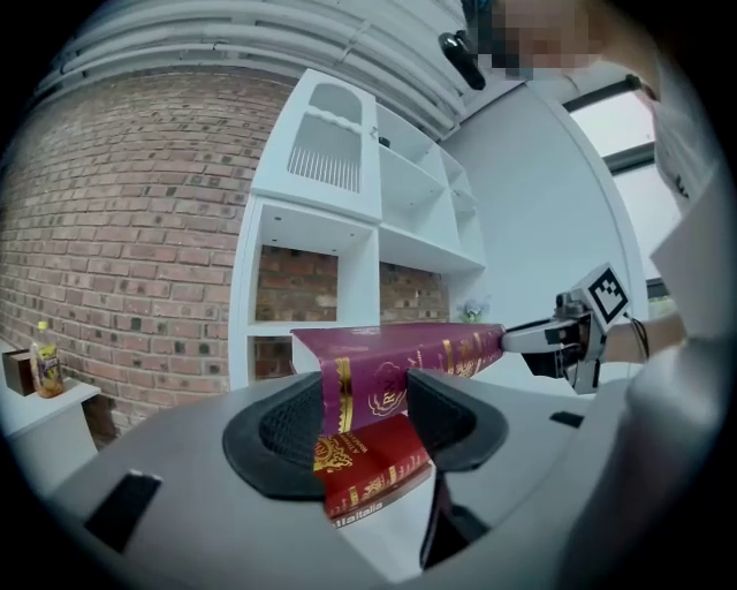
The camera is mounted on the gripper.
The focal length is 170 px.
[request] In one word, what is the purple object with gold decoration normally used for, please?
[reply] Reading
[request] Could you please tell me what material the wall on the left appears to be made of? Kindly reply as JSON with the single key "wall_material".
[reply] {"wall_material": "brick"}
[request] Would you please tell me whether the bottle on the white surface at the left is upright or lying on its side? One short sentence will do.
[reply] The bottle is standing upright.
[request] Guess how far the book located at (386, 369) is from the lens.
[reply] The camera is 10.0cm from the book located at (386, 369).
